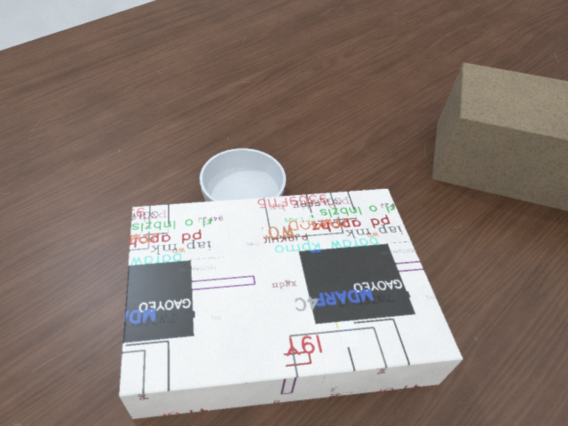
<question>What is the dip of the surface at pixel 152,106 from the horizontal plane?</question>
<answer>0°</answer>
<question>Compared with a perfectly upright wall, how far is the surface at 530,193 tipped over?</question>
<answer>0°</answer>
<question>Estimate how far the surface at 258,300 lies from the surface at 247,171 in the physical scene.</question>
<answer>15 cm</answer>
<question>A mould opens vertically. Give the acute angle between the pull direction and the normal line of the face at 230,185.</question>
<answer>0°</answer>
